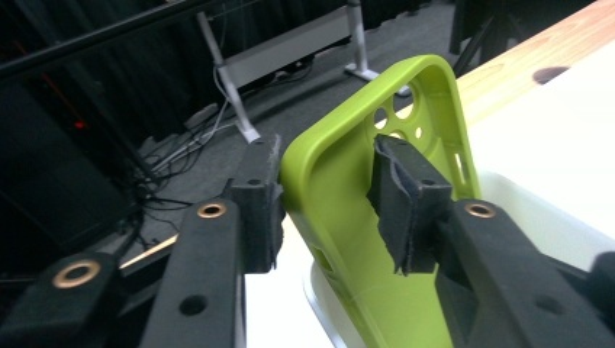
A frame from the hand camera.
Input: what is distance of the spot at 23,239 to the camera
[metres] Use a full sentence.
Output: The estimated depth of the spot at 23,239 from the camera is 1.08 metres.
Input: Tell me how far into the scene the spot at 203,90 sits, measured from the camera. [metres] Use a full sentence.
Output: The camera is separated from the spot at 203,90 by 1.89 metres.
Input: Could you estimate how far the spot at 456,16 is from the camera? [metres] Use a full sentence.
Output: Looking through the camera, the spot at 456,16 is about 1.30 metres away.
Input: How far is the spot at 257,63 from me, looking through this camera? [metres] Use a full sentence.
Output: From where the picture was taken, the spot at 257,63 is about 1.58 metres away.
